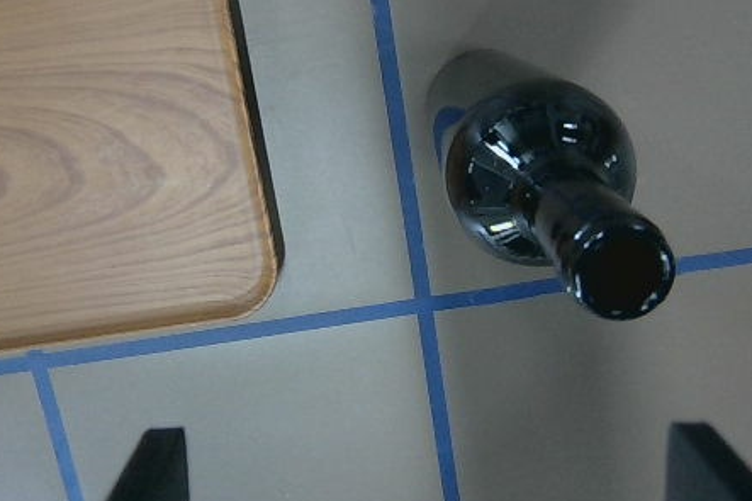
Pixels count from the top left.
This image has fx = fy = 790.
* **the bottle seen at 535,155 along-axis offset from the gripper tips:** 12.2 centimeters.
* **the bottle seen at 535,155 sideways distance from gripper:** Right by 4.8 centimeters.
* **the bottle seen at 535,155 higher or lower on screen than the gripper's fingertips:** Higher.
